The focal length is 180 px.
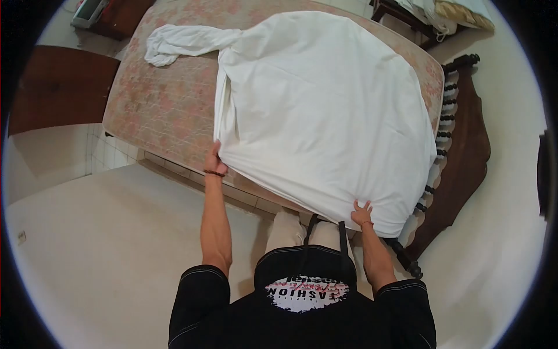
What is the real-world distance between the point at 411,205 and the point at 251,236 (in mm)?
873

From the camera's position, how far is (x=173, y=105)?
2.374 feet

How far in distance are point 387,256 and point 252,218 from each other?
93.4cm

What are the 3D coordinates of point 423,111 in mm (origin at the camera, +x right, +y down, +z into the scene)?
(644, -285, 557)

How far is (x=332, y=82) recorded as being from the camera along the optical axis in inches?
24.89

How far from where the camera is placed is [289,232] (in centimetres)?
62.8

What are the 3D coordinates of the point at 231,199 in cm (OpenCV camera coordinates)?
(-34.3, 17.5, 131.1)

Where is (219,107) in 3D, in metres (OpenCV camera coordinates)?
(-0.192, -0.228, 0.542)

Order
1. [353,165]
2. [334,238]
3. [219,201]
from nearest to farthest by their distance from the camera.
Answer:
[219,201] → [334,238] → [353,165]

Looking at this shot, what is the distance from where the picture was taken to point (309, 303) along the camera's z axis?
9.26 inches

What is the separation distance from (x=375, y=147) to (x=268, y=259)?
2.350 ft

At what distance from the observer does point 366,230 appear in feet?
1.744

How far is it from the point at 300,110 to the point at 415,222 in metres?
0.790

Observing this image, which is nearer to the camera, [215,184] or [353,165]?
[215,184]

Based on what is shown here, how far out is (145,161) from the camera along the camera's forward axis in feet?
4.544

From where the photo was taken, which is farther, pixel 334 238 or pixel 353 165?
pixel 353 165

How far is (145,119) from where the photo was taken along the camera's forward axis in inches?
29.33

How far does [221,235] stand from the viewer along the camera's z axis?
0.412 metres

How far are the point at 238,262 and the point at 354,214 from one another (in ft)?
1.871

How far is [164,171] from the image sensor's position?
50.88 inches

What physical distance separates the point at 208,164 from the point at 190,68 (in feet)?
1.857

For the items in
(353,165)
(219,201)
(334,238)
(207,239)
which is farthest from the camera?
(353,165)

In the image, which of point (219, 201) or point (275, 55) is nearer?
point (219, 201)
